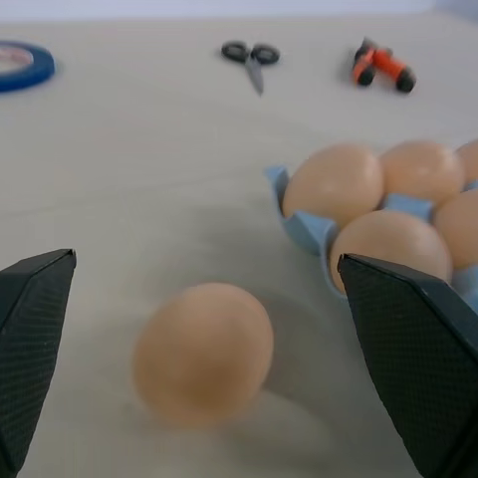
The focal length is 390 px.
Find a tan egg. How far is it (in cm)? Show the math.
Pixel: (202, 358)
Edge pixels: (158, 417), (250, 294)
Size in the image = sqrt((250 - 158)^2 + (417 - 294)^2) = 154 px
Physical size ≈ 4.9 cm
Distance = focal length * physical size / size in the image = 390 * 4.9 / 154 = 12.4 cm
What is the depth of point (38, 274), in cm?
7.8
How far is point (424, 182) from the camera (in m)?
0.16
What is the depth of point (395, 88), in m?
0.38
